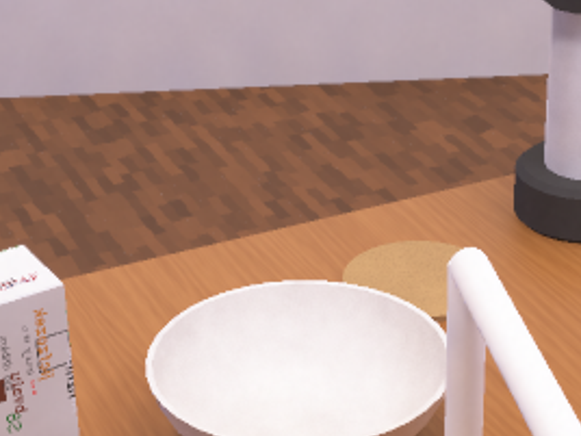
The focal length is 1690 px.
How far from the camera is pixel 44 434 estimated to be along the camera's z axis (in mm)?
657

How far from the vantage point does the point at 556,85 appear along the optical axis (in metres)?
0.975

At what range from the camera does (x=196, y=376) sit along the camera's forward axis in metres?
0.844

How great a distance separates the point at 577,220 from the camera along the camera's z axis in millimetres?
982

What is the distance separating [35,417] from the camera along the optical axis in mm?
651

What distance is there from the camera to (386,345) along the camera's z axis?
857mm

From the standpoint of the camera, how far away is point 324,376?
0.864 metres

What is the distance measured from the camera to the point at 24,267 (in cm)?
64.4
